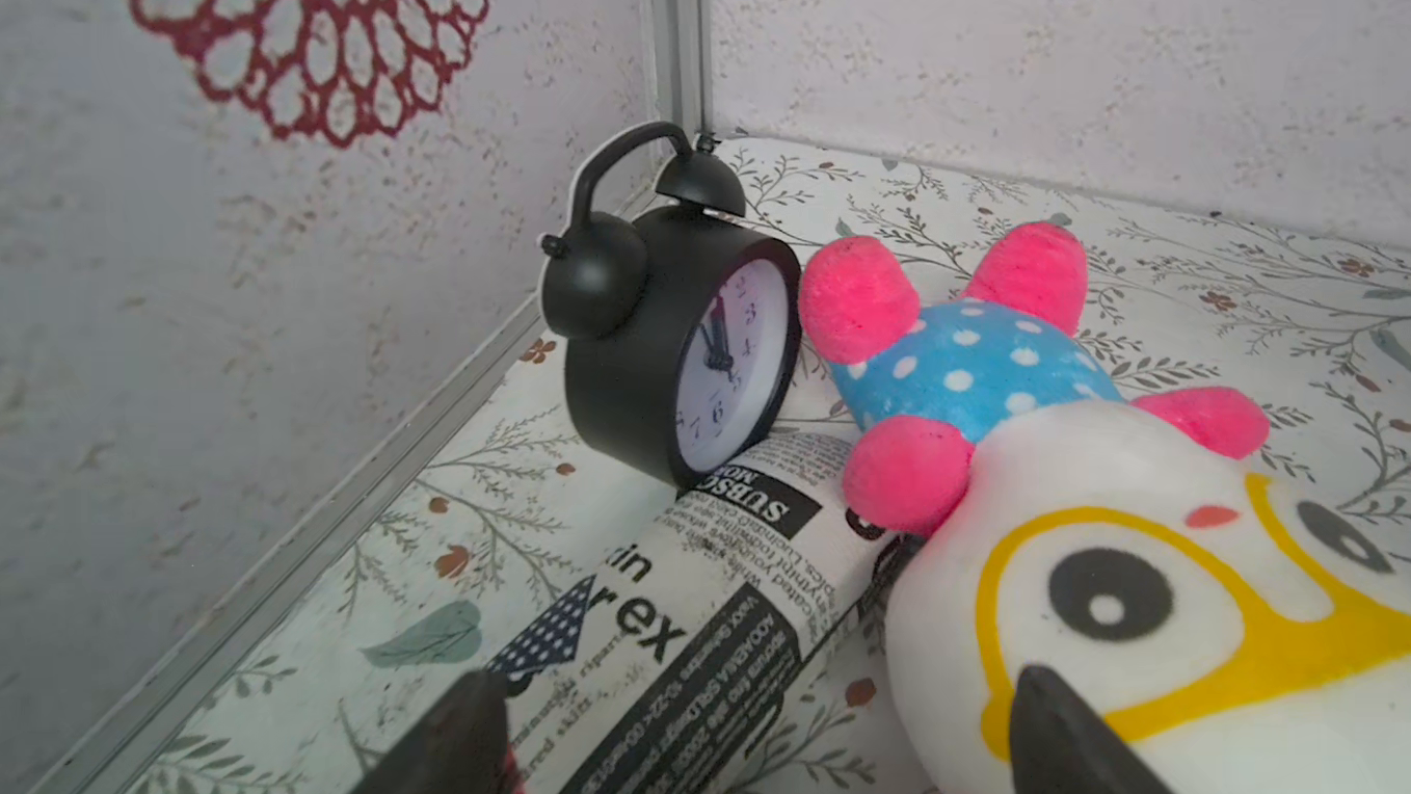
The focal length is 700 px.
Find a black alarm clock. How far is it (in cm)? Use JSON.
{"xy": [680, 348], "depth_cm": 21.0}
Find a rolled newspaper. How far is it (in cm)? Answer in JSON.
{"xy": [680, 639], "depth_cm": 17.4}
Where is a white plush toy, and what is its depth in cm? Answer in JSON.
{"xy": [1173, 639], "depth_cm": 13.1}
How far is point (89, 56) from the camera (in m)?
0.200
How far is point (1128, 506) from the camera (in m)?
0.156
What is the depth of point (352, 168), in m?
0.283
